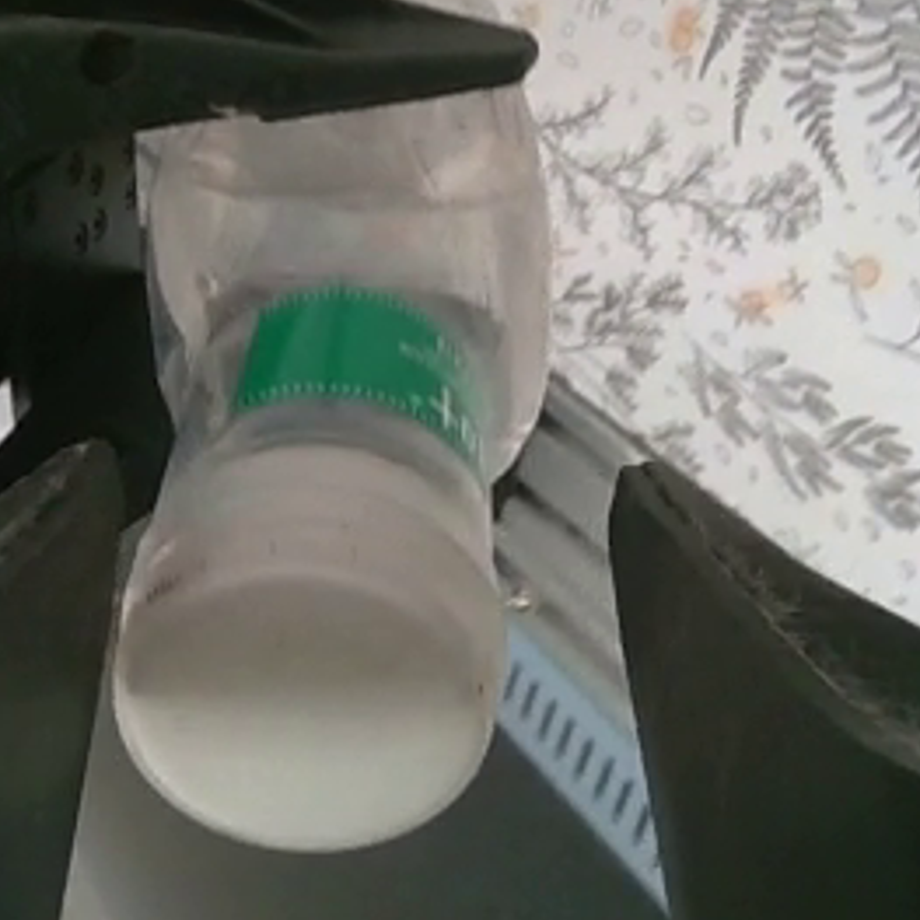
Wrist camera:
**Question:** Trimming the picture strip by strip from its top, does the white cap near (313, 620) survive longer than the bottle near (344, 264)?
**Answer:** yes

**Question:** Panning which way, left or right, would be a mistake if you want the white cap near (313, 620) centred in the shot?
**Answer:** right

